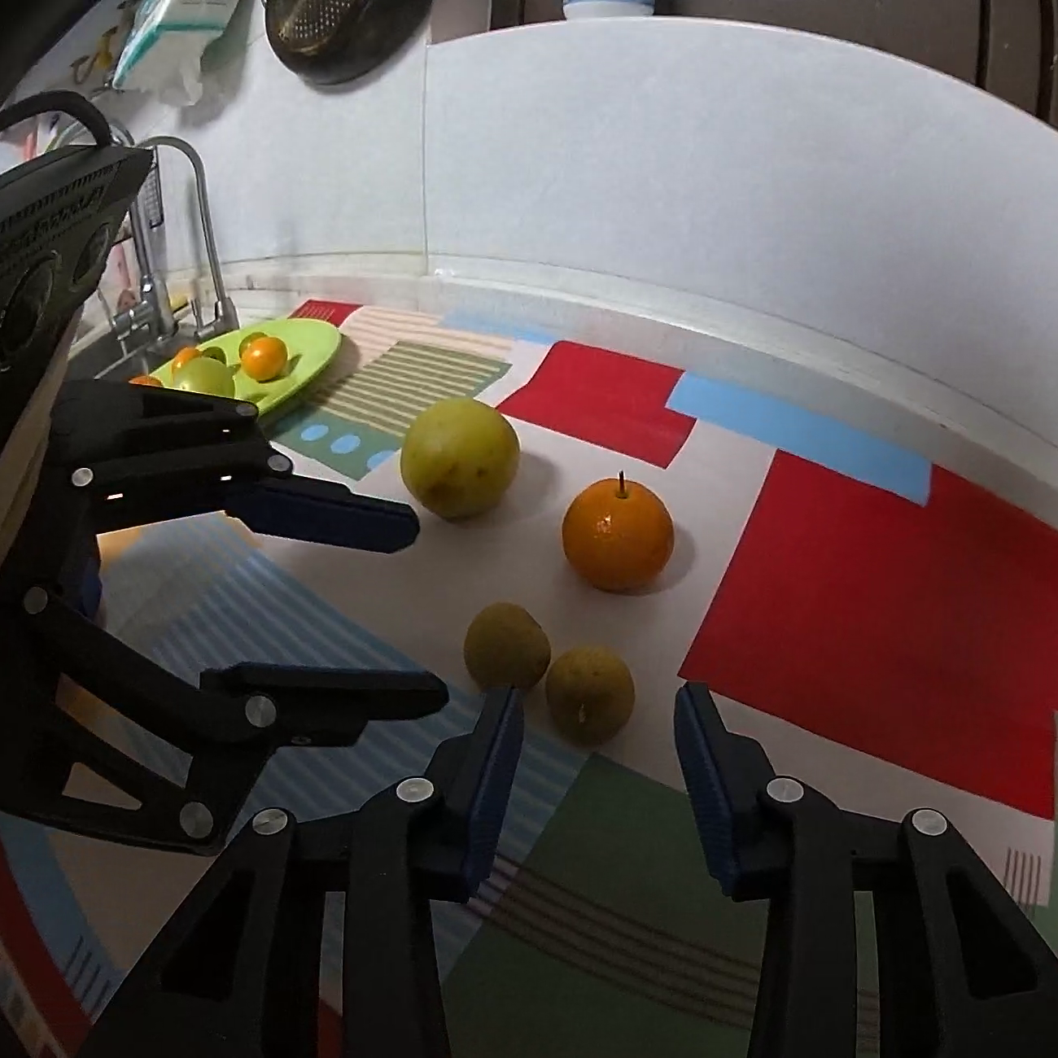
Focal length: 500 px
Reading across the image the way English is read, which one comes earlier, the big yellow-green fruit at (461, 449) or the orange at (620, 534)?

the big yellow-green fruit

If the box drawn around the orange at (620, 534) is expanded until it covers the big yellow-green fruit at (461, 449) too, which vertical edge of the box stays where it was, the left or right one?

right

